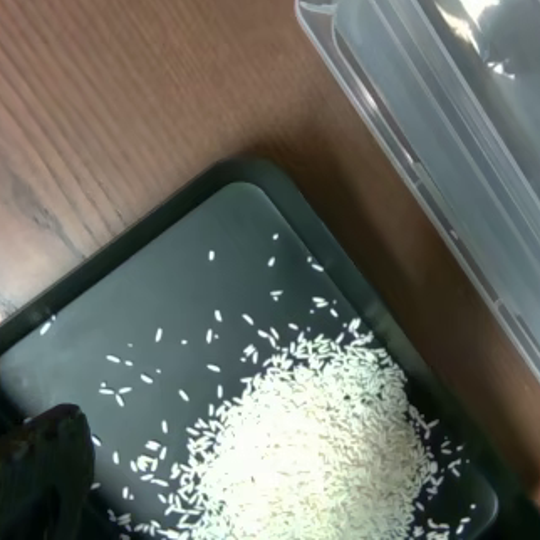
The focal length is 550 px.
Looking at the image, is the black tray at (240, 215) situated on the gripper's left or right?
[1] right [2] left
2

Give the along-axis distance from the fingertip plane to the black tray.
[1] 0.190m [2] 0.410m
1

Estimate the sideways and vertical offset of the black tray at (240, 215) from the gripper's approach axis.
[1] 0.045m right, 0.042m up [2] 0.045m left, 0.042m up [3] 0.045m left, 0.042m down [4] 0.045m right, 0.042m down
3

